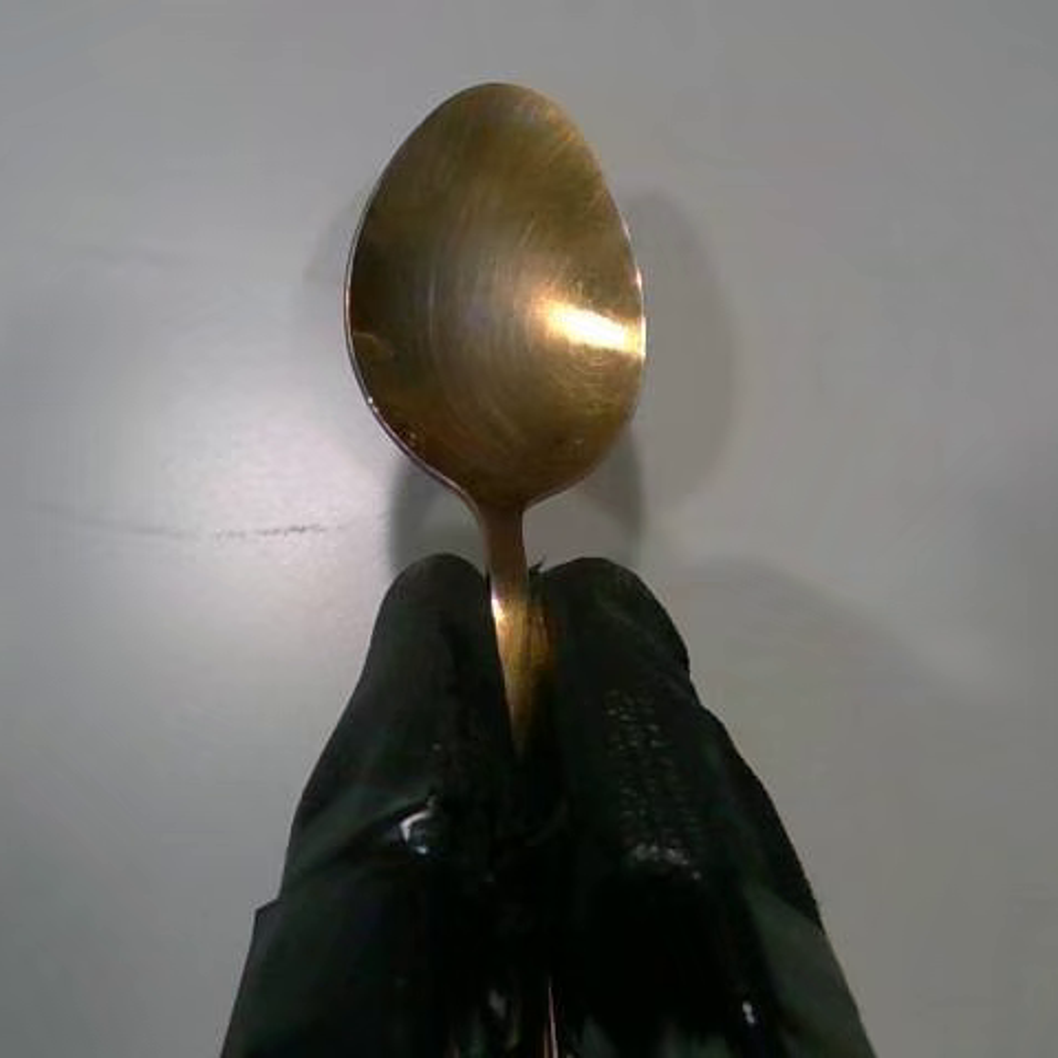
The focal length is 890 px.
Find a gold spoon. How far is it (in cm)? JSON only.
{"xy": [494, 307], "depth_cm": 11.1}
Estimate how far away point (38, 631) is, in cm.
12.5
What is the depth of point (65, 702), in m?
0.122
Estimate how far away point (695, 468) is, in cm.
12.7
